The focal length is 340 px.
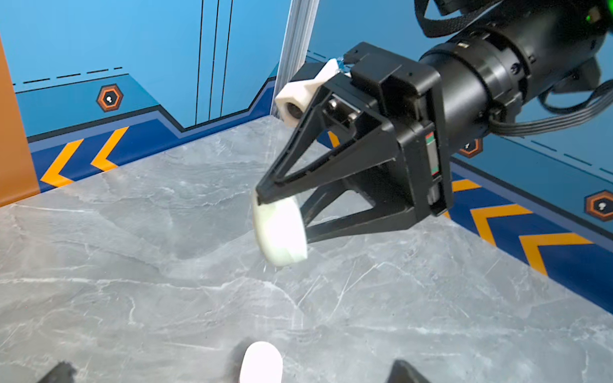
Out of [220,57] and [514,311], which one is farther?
[220,57]

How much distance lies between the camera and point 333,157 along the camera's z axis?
191 millimetres

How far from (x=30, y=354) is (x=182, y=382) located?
0.517 ft

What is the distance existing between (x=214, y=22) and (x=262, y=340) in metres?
0.52

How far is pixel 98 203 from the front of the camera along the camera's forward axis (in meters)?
0.46

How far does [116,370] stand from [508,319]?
50.6 centimetres

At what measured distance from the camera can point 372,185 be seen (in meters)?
0.24

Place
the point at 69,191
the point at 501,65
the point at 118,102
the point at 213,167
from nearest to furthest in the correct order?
the point at 501,65 < the point at 69,191 < the point at 118,102 < the point at 213,167

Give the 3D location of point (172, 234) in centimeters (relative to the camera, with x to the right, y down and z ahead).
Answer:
(-19.7, 5.9, 46.3)

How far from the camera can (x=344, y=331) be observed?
16.96 inches

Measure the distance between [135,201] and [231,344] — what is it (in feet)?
0.87

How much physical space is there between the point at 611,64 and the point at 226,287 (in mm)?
602

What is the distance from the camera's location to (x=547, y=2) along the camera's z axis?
0.22 m

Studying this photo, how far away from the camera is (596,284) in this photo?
26.01 inches

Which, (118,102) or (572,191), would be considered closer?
(118,102)

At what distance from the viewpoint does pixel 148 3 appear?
1.587 feet

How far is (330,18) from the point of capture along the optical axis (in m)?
0.76

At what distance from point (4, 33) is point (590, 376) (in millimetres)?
820

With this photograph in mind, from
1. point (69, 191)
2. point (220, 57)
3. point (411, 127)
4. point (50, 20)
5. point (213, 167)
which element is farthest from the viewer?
point (220, 57)

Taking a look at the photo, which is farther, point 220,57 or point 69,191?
point 220,57

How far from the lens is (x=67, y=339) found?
311 mm

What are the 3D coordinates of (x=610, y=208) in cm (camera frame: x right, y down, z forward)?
(44.2, 2.4, 62.1)

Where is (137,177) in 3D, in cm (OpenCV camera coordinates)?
(-29.4, -2.3, 53.4)
